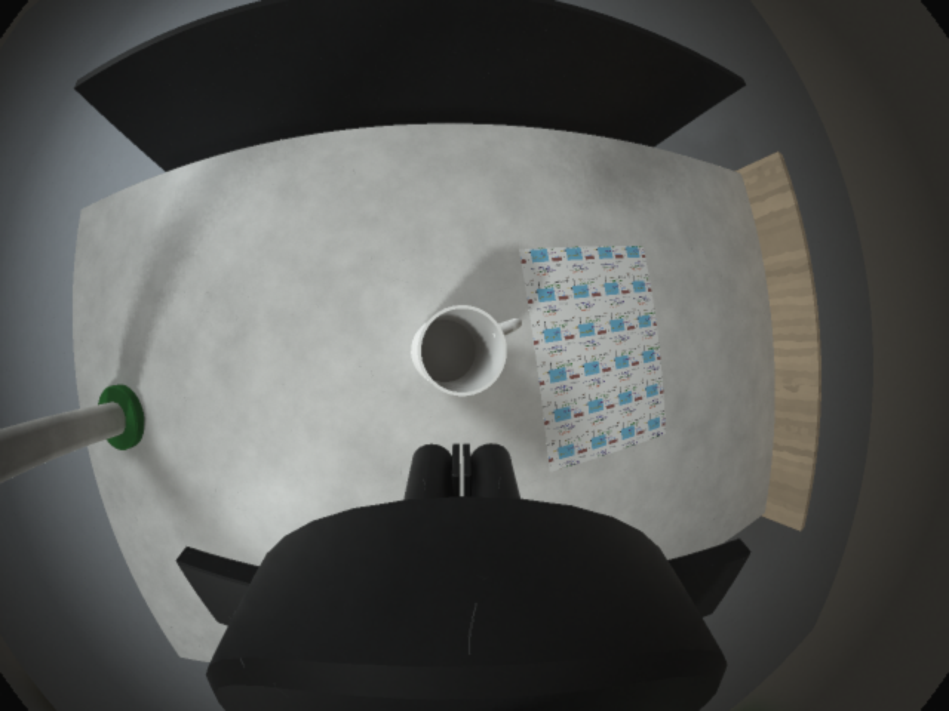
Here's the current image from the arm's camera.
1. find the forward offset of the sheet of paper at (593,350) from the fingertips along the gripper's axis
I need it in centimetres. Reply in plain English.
Looking down the gripper's axis, the fingertips are behind the sheet of paper at (593,350) by 34.3 centimetres.
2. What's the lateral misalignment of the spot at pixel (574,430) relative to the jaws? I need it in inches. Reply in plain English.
Seen from the wrist camera, the spot at pixel (574,430) is offset from the fingertips by 6.0 inches right.
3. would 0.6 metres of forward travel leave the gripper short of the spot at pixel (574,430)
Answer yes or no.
no
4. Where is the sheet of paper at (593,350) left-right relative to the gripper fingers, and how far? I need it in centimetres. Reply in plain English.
Taken left-right from the claw, the sheet of paper at (593,350) is located 18.1 centimetres right.
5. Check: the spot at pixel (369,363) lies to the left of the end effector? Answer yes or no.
yes
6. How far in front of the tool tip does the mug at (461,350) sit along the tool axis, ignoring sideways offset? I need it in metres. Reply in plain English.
Moving straight along its axis, the tool tip reaches the level of the mug at (461,350) after 0.307 metres.
